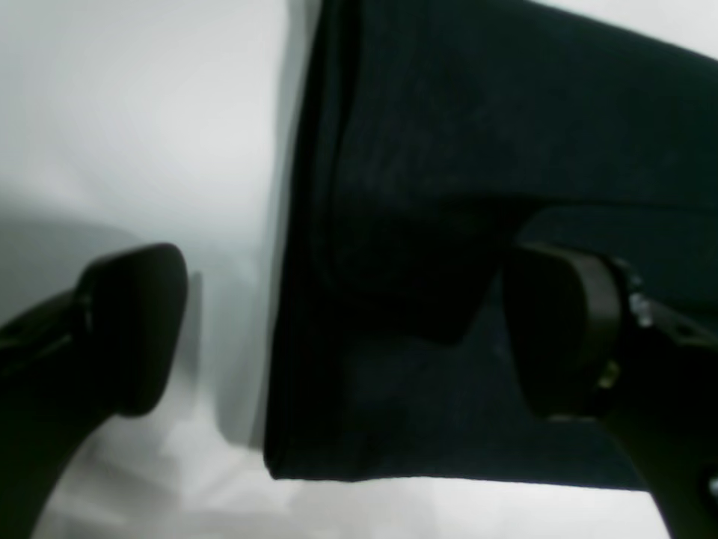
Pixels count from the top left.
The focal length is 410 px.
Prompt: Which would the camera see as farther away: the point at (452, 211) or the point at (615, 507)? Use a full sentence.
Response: Of the point at (452, 211) and the point at (615, 507), the one farther from the camera is the point at (615, 507).

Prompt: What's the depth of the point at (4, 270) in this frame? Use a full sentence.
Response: The scene depth at the point at (4, 270) is 4.9 in.

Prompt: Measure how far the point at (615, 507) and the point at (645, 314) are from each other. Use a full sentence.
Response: Measured point to point, the point at (615, 507) and the point at (645, 314) are 5.4 in apart.

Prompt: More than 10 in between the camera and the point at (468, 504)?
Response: No

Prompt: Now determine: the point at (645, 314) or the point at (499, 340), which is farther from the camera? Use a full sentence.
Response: Of the point at (645, 314) and the point at (499, 340), the camera is farther from the point at (499, 340).

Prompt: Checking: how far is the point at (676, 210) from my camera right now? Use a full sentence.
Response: The point at (676, 210) appears at a camera distance of 6.2 in.

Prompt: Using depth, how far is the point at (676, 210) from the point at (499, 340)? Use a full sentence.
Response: Taking depth into account, the point at (676, 210) and the point at (499, 340) are 3.4 in apart.

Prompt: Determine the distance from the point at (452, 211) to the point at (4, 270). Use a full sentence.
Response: A string stretched from the point at (452, 211) to the point at (4, 270) would measure 5.7 in.

